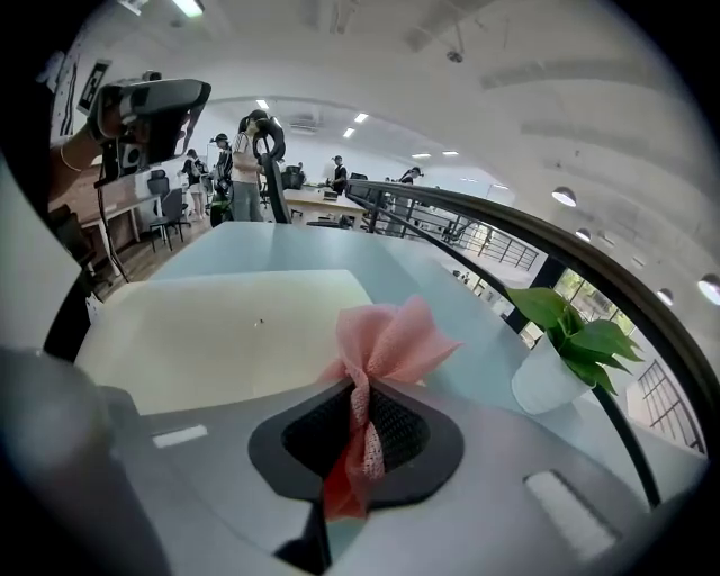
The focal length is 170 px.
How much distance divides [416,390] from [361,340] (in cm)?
5.1

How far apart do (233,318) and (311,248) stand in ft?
1.15

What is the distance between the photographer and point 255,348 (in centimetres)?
11.9

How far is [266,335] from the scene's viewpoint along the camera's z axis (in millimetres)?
129

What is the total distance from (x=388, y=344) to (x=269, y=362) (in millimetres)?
88

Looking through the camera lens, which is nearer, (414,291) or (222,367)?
(222,367)

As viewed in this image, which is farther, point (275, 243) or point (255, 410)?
point (275, 243)

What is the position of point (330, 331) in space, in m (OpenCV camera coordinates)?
(-0.025, 0.035, 0.148)

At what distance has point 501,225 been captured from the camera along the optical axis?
1.420 feet

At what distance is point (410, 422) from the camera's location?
64 mm

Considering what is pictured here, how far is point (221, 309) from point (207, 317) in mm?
15

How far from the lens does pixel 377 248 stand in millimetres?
570

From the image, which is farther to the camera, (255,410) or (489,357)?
(489,357)

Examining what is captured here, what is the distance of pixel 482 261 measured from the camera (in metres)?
4.06

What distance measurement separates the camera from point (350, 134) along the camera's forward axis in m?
3.95

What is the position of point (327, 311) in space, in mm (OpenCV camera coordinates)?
(-31, 19, 169)

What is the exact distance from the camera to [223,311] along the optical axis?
0.14 metres

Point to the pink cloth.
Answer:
[388, 339]
